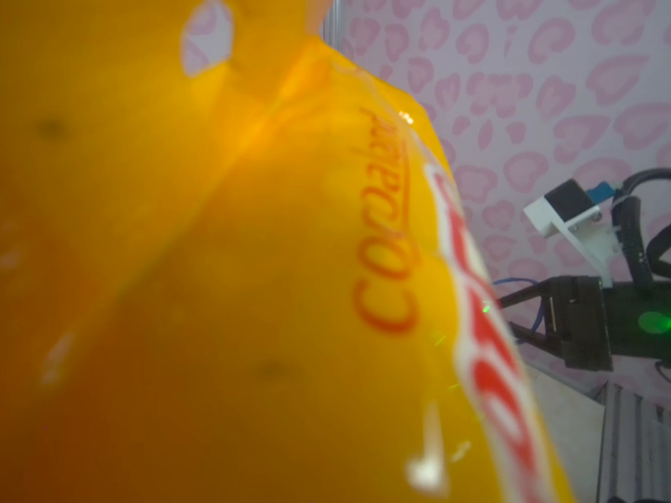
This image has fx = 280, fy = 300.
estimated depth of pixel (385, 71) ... 63 centimetres
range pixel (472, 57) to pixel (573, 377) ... 66 centimetres
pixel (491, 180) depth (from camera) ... 58 centimetres
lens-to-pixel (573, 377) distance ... 61 centimetres
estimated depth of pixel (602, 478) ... 45 centimetres
